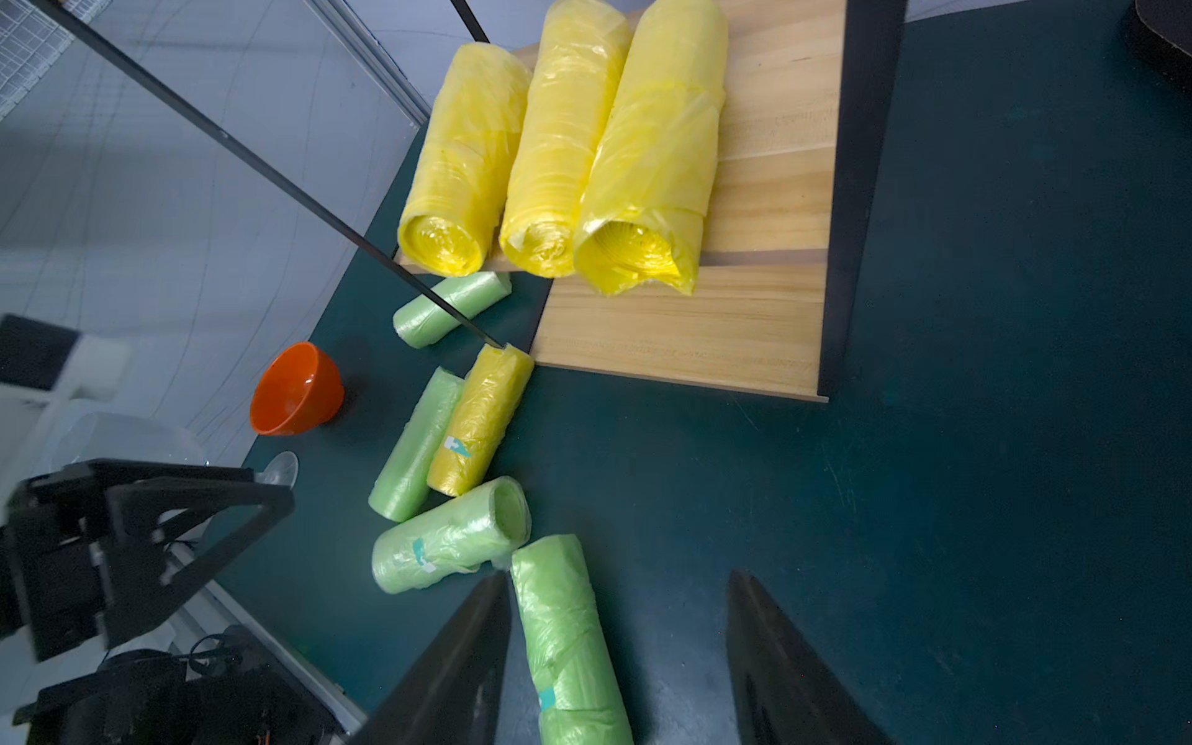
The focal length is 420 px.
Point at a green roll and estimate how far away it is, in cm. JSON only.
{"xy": [560, 631], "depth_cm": 27.7}
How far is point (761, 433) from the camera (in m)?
0.327
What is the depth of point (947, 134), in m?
0.365
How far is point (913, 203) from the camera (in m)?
0.351
